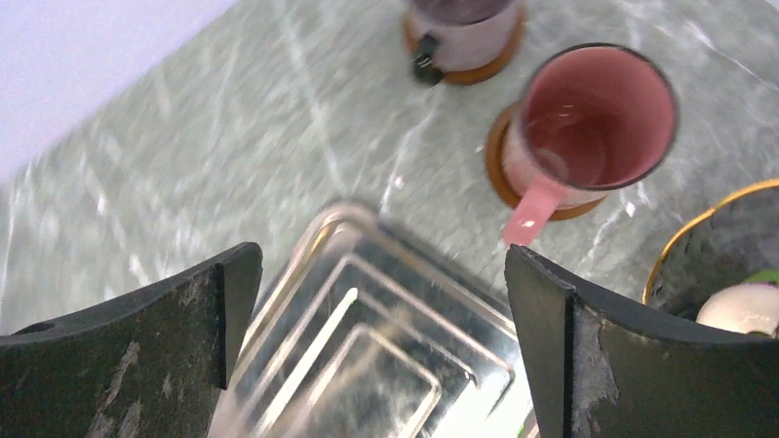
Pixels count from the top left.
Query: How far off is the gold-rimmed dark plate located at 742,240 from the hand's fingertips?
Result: 33.0 cm
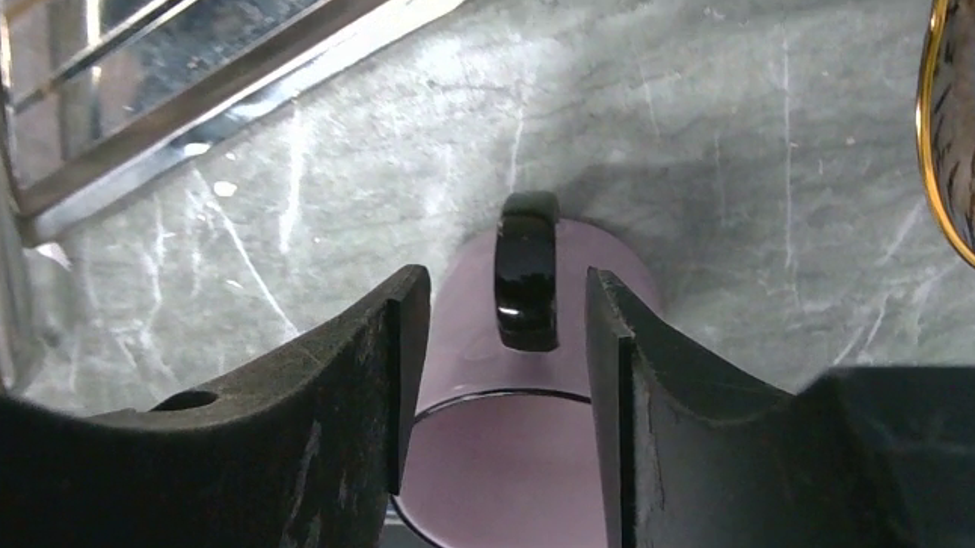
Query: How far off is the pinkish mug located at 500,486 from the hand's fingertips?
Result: 8.6 cm
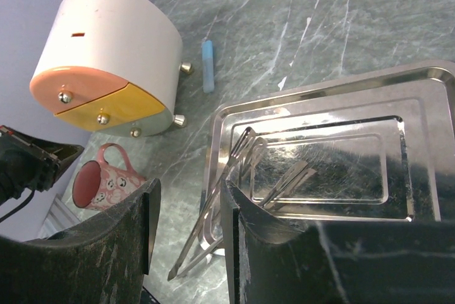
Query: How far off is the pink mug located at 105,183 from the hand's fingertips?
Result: 36.8 cm
